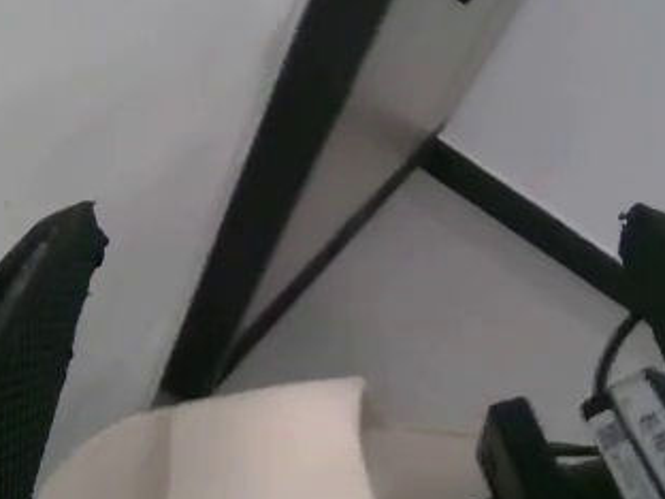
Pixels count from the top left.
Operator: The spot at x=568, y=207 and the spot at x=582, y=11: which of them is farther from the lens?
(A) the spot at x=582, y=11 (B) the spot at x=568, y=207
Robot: (B) the spot at x=568, y=207
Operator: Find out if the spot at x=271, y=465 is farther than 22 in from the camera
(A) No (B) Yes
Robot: (A) No
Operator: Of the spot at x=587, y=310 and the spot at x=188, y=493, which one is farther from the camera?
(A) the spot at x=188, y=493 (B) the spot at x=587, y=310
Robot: (B) the spot at x=587, y=310
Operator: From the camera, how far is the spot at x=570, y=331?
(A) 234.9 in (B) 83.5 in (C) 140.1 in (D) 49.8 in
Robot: (D) 49.8 in
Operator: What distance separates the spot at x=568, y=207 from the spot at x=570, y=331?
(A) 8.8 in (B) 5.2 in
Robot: (A) 8.8 in
